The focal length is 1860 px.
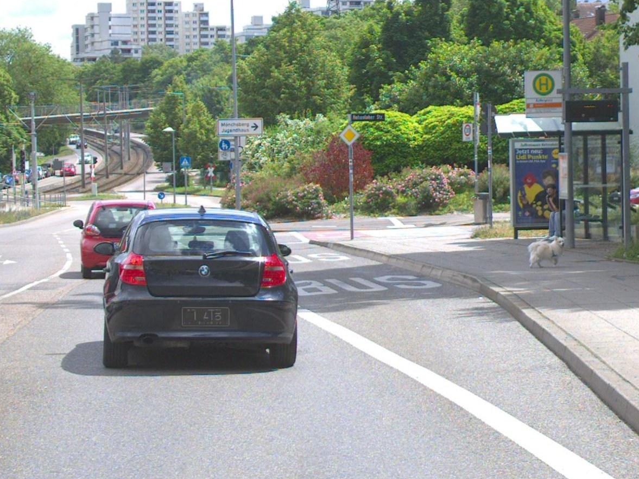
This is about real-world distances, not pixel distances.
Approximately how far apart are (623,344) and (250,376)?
10.9 ft

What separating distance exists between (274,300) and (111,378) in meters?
1.55

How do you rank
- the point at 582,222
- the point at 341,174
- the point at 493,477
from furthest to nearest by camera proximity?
the point at 341,174, the point at 582,222, the point at 493,477

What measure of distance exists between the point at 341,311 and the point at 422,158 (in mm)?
51453

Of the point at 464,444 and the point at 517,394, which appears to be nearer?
the point at 464,444

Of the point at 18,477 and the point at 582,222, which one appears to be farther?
the point at 582,222

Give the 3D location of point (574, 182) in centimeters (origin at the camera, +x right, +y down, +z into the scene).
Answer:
(583, -130, 4244)

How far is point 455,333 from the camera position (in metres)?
20.0

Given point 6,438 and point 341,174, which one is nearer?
point 6,438

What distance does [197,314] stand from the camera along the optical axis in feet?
50.4

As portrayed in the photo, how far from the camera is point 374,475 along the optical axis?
33.7 feet

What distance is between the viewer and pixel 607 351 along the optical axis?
52.3 ft

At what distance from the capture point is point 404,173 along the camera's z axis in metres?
76.6

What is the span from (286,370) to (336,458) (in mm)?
5870

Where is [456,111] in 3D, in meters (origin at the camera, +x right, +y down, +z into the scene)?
(5.87, -5.46, 79.60)

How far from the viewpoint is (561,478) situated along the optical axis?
1004cm

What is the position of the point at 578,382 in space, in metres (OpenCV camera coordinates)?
(2.07, 1.14, 14.83)

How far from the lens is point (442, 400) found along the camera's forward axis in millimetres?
13721

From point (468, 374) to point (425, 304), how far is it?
9.28 meters

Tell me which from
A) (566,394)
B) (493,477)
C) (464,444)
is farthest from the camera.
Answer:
(566,394)

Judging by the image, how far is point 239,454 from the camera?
36.7ft

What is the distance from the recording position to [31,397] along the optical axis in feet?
47.4

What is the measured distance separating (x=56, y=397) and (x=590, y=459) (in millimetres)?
5056
